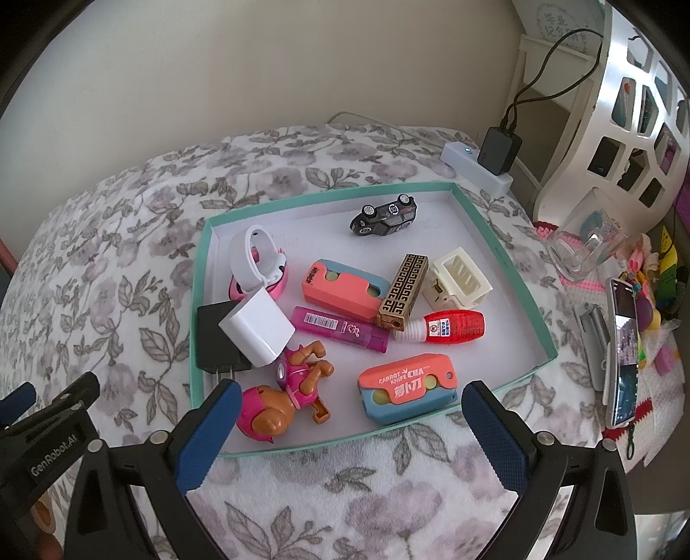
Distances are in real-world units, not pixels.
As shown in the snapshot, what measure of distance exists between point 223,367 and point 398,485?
6.17 inches

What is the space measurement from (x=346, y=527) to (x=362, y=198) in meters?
0.31

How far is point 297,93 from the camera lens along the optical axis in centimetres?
38.9

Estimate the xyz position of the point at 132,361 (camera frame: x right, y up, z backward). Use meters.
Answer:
(-0.221, -0.058, -0.198)

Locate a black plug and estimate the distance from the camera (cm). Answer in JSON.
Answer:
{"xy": [214, 340], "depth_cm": 18.2}

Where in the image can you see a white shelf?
(613, 129)

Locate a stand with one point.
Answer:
(594, 347)

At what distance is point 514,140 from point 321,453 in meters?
0.41

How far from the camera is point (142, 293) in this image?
9.38 inches

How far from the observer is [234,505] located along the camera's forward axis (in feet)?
0.47

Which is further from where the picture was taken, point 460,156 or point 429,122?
point 429,122

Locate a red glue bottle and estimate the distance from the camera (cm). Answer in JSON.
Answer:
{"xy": [449, 328], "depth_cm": 19.7}

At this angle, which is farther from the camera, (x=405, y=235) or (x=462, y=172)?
(x=462, y=172)

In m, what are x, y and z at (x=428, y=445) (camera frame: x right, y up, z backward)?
(0.059, -0.107, -0.174)

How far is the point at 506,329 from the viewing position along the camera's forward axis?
0.718ft

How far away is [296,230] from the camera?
273mm

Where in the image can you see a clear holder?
[582,250]

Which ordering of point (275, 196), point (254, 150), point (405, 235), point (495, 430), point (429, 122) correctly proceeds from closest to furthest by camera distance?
point (495, 430) → point (405, 235) → point (275, 196) → point (254, 150) → point (429, 122)

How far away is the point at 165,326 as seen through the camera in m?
0.22

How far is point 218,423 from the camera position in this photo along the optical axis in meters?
0.08

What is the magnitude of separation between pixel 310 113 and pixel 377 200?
1.049 feet

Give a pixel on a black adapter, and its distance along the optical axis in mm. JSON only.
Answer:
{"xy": [496, 155], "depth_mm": 284}

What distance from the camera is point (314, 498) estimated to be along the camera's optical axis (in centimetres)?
15.3
